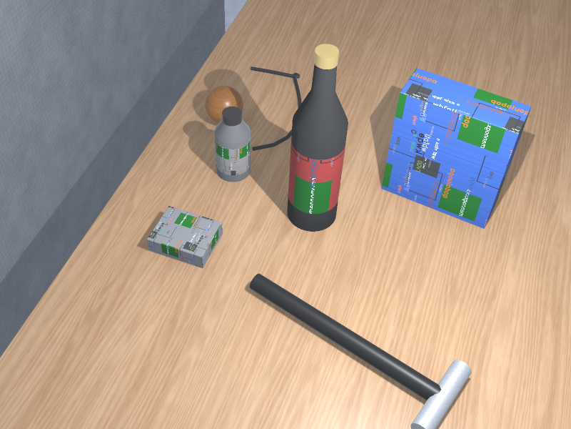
Quick one: depth of the box at (452, 146), in cm?
105.8
Quick one: depth of the surface at (176, 237), in cm?
106.7
How far back from the lens is the bottle at (317, 148), in cm?
99.2
What's the distance from my viewpoint to the surface at (336, 349), in cm?
98.4
Kindly provide the distance between the bottle at (317, 148) and the box at (452, 146). (Unit: cm)
20.6
How far from the camera would you say the surface at (209, 112) is, in cm?
123.7
distance from camera to the surface at (118, 33), in cm?
149.4
